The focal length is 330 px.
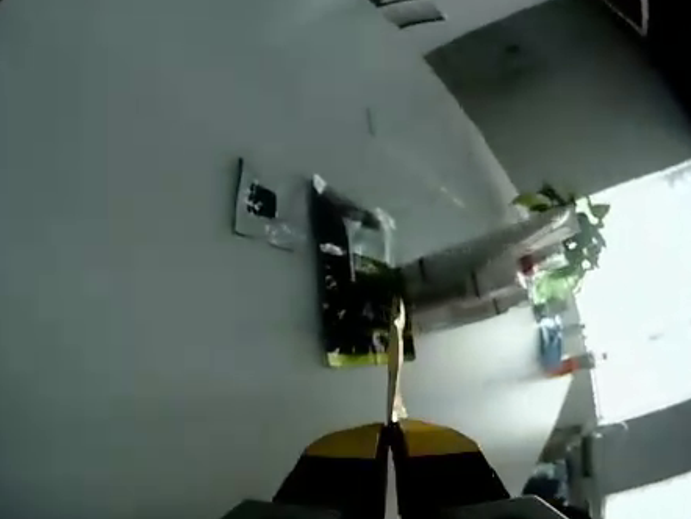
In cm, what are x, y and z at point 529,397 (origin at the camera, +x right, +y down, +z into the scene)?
(40.8, 31.6, 62.1)

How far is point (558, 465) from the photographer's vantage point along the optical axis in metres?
1.348

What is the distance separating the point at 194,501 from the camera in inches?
4.75

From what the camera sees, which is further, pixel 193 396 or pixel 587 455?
pixel 587 455

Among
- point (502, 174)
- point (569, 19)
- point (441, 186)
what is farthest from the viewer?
point (569, 19)

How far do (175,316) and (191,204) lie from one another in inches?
2.67

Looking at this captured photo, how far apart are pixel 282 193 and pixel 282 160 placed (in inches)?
1.26

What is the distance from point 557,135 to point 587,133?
0.868 ft

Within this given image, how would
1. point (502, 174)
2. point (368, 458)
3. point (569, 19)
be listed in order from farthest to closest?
1. point (569, 19)
2. point (502, 174)
3. point (368, 458)

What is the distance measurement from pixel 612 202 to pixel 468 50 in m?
2.020

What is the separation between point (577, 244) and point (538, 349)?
1.368 ft

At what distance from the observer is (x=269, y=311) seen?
0.670 feet

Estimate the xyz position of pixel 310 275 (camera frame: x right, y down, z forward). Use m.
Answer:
(-0.026, 0.012, 0.242)

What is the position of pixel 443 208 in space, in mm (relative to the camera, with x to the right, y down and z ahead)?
(157, -83, 517)

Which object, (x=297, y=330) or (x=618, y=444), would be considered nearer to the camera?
(x=297, y=330)

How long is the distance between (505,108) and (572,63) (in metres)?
0.839

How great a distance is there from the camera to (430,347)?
1.123ft

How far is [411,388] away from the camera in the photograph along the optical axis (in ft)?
0.953

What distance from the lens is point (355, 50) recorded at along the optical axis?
18.48 inches

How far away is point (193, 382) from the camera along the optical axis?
0.492 feet

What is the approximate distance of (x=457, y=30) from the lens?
218.0 cm

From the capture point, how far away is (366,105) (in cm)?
42.3

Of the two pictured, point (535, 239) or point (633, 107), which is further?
point (633, 107)
